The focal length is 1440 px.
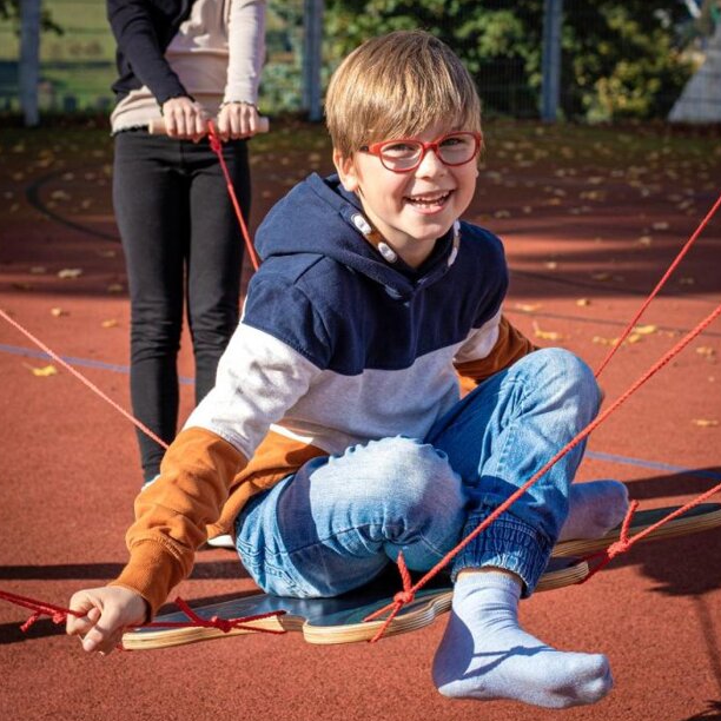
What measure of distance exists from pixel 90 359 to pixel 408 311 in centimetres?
406

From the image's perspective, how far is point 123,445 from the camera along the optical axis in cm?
532

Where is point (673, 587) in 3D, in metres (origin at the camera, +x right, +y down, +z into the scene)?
(0.87, 0.63, 4.04)

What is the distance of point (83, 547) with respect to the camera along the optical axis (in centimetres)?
425

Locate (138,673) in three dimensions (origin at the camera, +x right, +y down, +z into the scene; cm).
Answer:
(-53, 74, 342)

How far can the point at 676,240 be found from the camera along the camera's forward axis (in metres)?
11.2

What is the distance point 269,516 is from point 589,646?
1.18 meters

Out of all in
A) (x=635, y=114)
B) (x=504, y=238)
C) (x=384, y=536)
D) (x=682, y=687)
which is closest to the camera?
(x=384, y=536)

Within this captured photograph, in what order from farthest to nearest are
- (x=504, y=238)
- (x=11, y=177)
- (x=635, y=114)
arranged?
1. (x=635, y=114)
2. (x=11, y=177)
3. (x=504, y=238)

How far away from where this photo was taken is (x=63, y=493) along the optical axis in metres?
4.77

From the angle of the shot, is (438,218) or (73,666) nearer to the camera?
(438,218)

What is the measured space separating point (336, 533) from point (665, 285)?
688 centimetres

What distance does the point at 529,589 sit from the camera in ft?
8.83

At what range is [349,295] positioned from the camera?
277 cm

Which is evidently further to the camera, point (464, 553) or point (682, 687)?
point (682, 687)

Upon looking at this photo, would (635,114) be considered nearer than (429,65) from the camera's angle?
No

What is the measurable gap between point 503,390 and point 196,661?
1122 millimetres

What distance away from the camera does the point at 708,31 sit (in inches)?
1588

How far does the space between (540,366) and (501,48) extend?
20920 millimetres

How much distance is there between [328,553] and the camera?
107 inches

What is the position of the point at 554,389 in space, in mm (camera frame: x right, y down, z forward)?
(385, 57, 2864)

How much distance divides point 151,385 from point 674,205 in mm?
9757

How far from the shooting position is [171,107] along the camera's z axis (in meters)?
3.98
